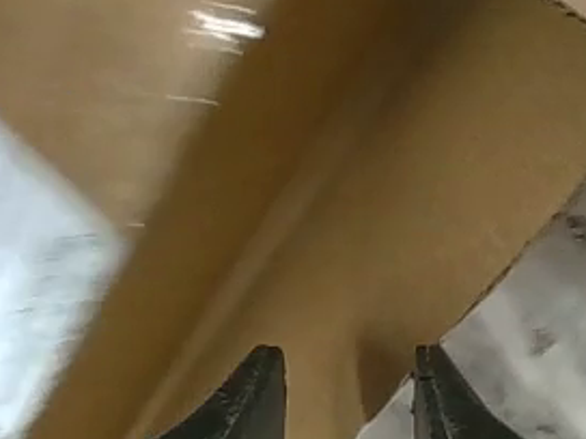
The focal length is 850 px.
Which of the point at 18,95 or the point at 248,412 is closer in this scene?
the point at 248,412

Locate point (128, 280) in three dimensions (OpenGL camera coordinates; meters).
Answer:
(-0.029, -0.011, -0.155)

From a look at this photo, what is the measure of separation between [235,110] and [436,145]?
0.129ft

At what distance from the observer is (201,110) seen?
0.13 meters

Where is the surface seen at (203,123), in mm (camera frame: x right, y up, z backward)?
(-14, 15, -134)

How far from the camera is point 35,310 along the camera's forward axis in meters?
0.16

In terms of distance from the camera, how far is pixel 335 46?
0.459ft

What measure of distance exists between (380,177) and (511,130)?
2.9 centimetres

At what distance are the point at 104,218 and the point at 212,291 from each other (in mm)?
42

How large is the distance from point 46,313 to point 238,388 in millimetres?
55

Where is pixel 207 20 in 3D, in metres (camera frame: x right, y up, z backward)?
(-0.012, 0.029, -0.125)

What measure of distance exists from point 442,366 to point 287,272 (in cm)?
5.7

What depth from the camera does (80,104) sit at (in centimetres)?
14.4

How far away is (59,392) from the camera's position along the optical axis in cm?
17.0

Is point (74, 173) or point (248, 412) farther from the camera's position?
point (74, 173)

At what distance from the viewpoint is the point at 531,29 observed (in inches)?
5.56

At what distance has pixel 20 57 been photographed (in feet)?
0.49

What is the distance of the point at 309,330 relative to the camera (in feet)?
0.57

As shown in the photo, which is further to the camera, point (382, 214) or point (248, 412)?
point (382, 214)

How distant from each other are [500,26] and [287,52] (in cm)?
4.0

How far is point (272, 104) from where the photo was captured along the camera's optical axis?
0.14 metres
